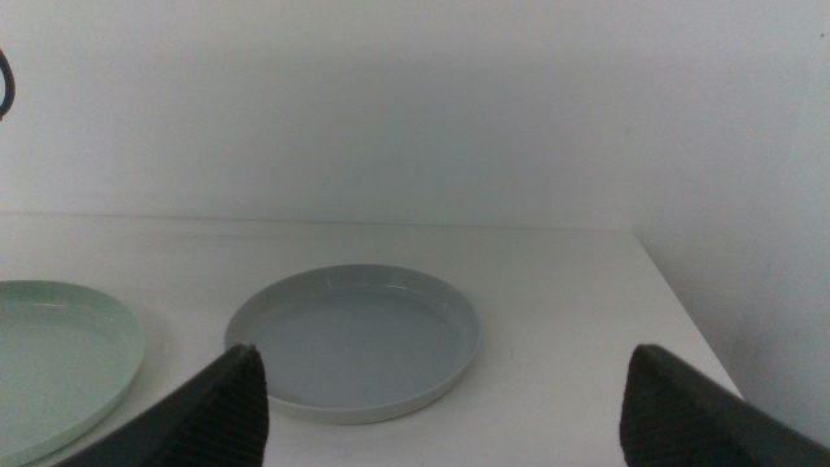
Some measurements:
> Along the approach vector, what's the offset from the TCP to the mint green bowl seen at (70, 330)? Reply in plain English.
Moving straight along its axis, the tool tip reaches the level of the mint green bowl after 29.3 centimeters.
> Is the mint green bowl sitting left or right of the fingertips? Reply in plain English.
Measured against the claw, the mint green bowl lies left.
